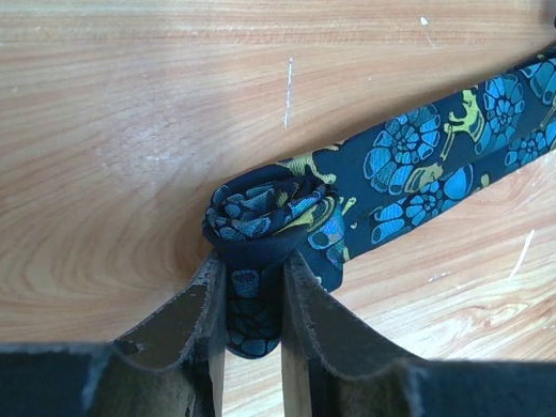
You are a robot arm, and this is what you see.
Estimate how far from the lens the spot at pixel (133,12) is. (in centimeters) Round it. About 12 centimeters.
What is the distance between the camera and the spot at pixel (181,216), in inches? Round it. About 6 inches from the camera.
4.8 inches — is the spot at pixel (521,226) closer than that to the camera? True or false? False.
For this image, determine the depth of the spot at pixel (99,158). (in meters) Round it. About 0.13 meters.
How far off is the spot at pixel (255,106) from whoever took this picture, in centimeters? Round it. That's 15 centimeters.
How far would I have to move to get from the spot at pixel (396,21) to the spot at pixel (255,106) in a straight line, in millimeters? I'd say 70 millimeters.
